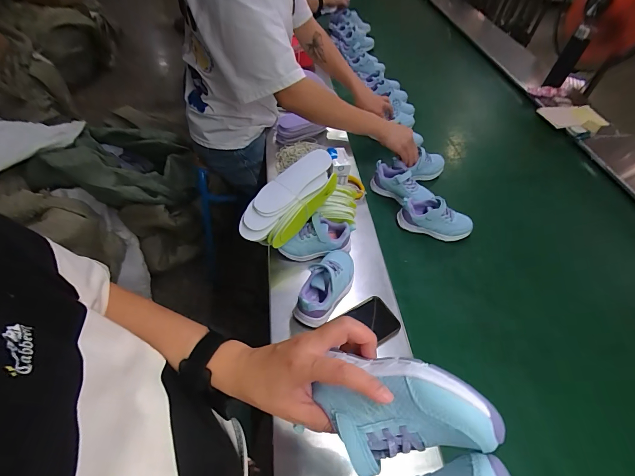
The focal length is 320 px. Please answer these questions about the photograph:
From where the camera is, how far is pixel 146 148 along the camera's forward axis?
4.776 ft

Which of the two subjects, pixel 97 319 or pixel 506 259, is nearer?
pixel 97 319

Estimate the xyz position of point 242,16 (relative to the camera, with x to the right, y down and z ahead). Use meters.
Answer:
(-0.135, -0.403, 0.586)

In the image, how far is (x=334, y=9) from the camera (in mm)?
1503

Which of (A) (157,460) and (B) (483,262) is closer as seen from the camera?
(A) (157,460)

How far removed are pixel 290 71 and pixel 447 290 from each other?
1.803ft

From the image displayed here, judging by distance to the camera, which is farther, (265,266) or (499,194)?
(265,266)

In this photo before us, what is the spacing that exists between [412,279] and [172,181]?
1.10m

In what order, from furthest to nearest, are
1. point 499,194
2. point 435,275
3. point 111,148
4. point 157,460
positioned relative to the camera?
point 111,148
point 499,194
point 435,275
point 157,460

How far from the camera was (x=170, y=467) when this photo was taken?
10.43 inches

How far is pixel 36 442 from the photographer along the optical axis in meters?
0.18

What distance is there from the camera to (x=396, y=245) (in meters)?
0.73

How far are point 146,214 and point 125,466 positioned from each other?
118.8 cm

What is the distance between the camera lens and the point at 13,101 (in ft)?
5.16

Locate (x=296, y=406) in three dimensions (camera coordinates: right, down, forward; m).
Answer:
(-0.019, 0.150, 0.288)

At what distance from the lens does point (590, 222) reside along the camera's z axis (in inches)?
37.04

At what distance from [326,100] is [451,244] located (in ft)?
1.43

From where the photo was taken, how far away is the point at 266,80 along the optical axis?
2.172 ft

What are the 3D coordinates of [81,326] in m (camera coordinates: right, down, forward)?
(-0.177, 0.067, 0.242)

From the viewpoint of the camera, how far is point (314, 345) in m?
0.28

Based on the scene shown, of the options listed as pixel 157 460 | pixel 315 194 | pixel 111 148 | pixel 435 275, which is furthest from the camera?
pixel 111 148

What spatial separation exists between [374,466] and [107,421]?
20.7 centimetres

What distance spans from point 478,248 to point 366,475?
2.074 ft
